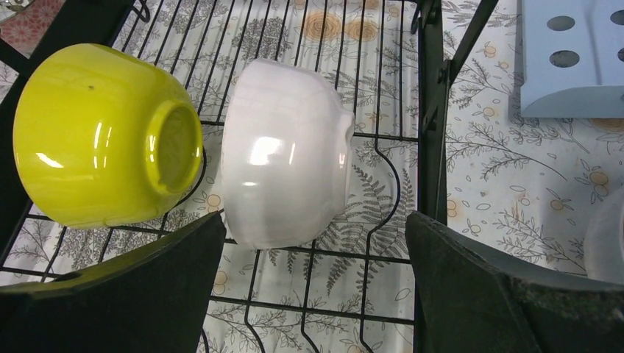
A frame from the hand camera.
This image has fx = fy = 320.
Give me the depth of the yellow-green bowl at (107, 129). Answer in a sentence.

I'd say 15.2 centimetres.

Out of the rack and the white bowl at (289, 123), which one is the farther away? Answer in a sentence.

The rack is further.

how long is the white bowl at (289, 123)
Tell me briefly.

around 9.0 centimetres

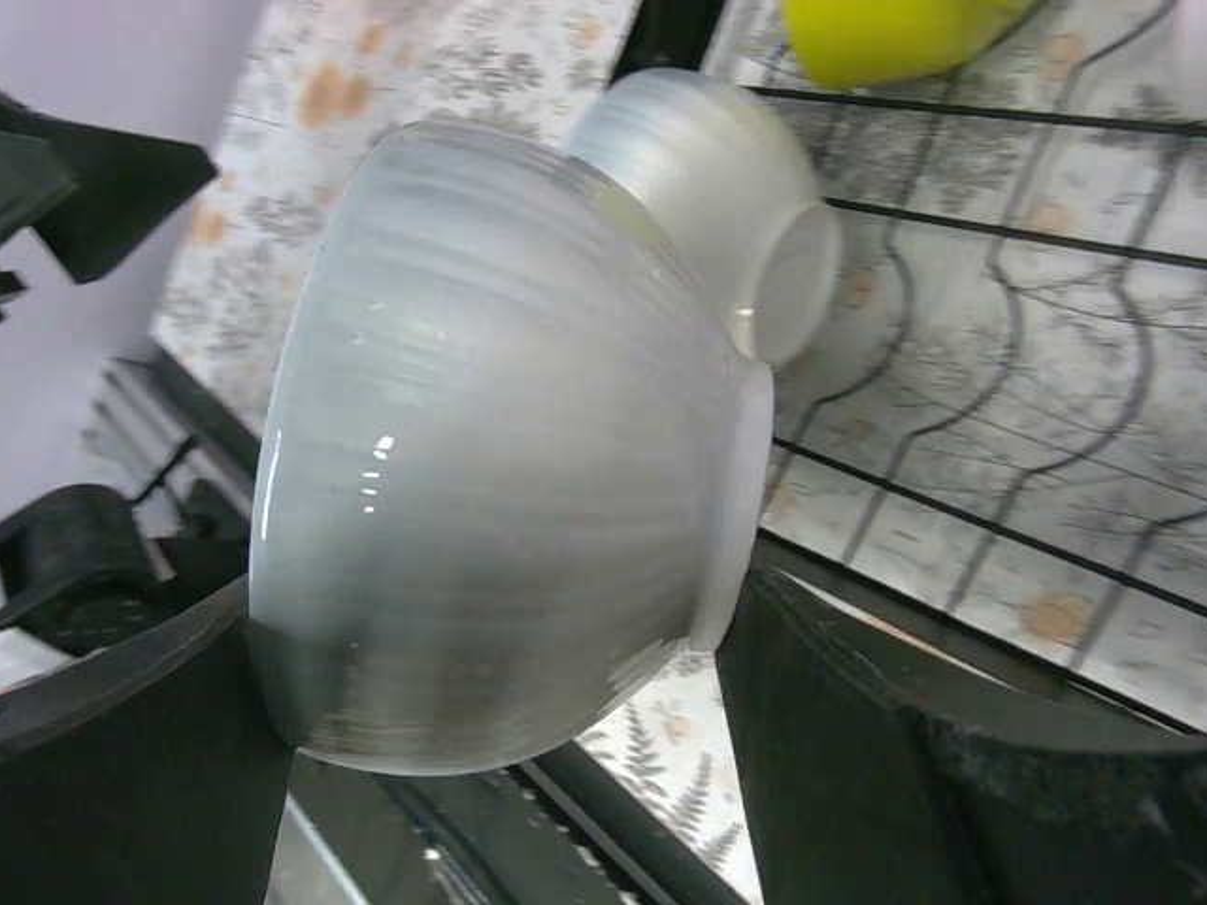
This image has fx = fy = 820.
Give me the depth of the white bowl at (517, 423). Answer in a sentence.

I'd say 10.1 centimetres.

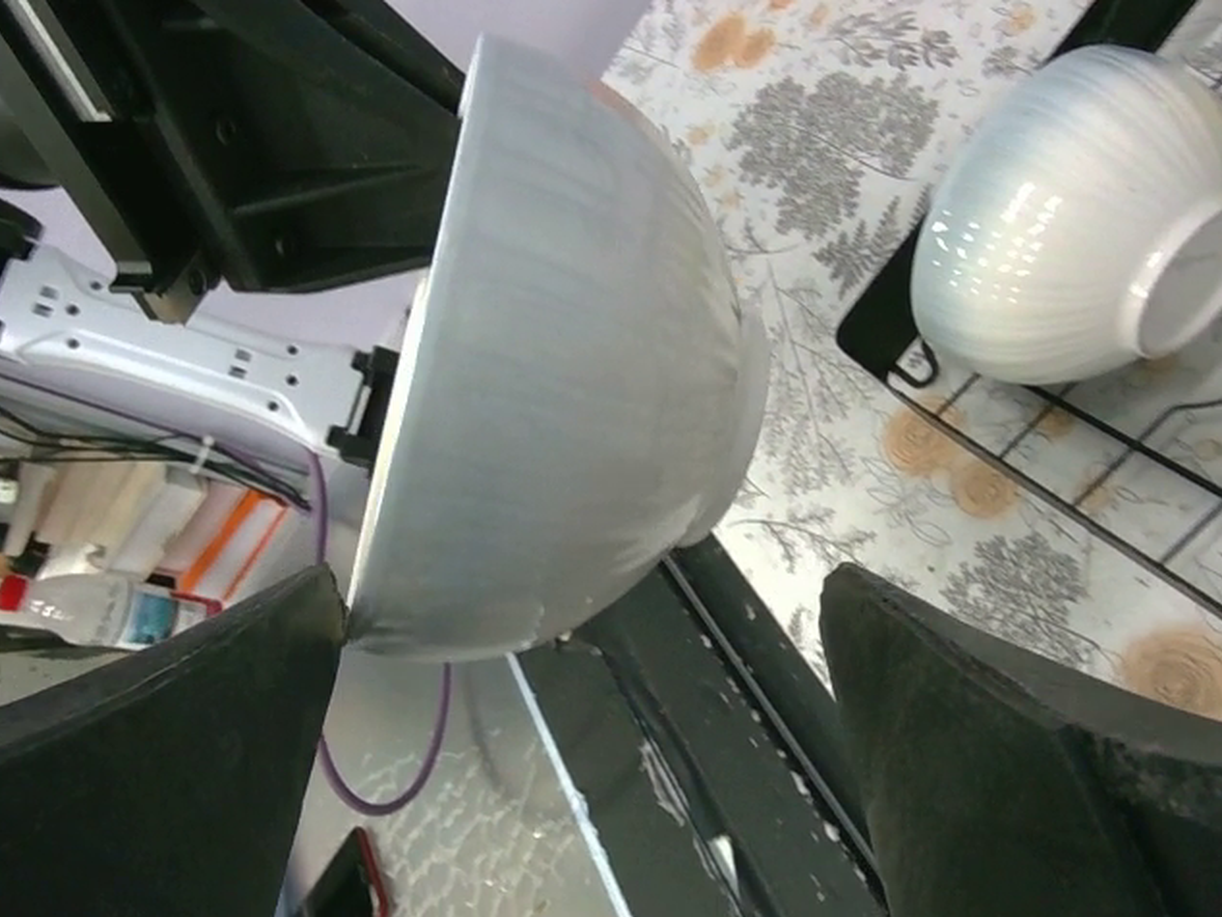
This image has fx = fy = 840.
Give me the depth of the white bowl at (1091, 236). Answer in a sentence.

I'd say 25.6 centimetres.

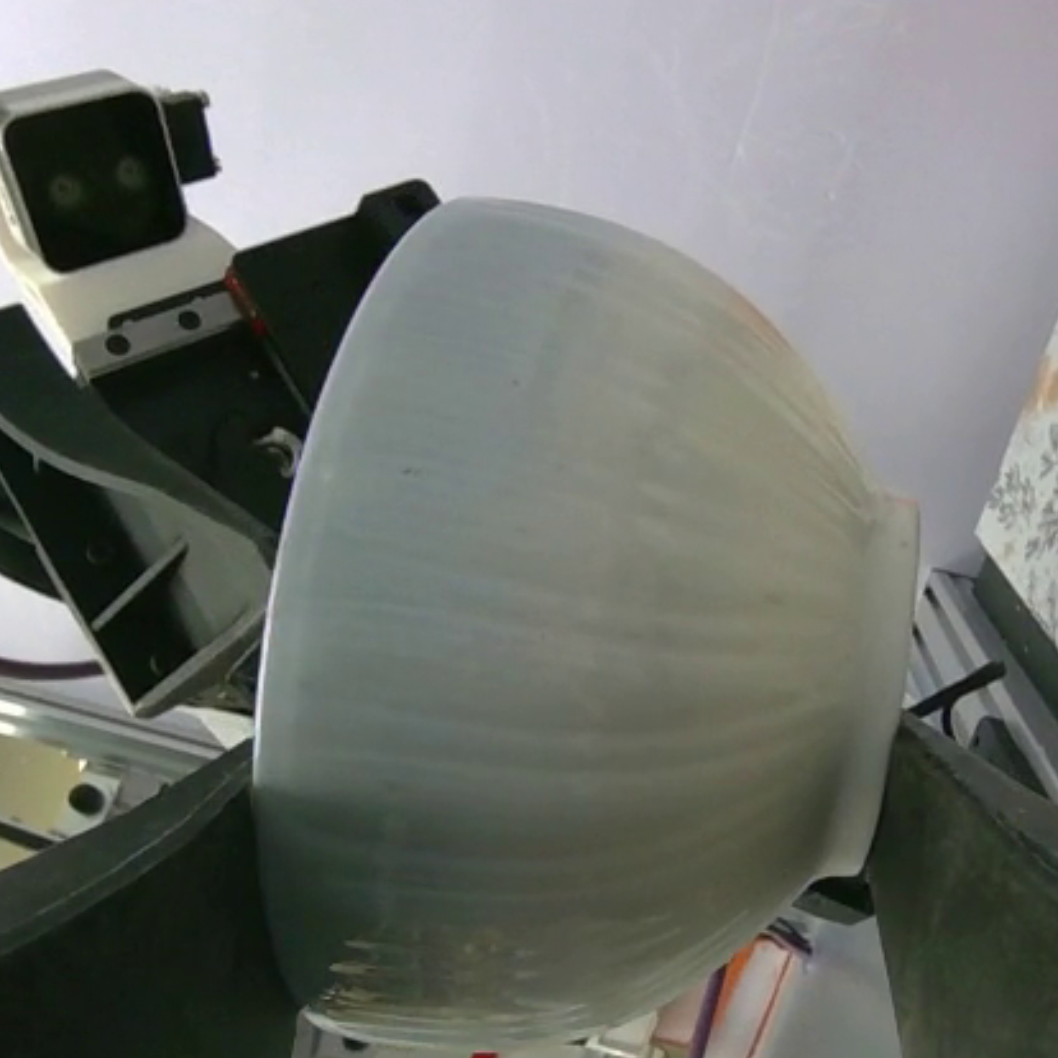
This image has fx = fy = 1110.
Give me the depth of the white bowl. Answer in a sentence.

I'd say 10.7 centimetres.

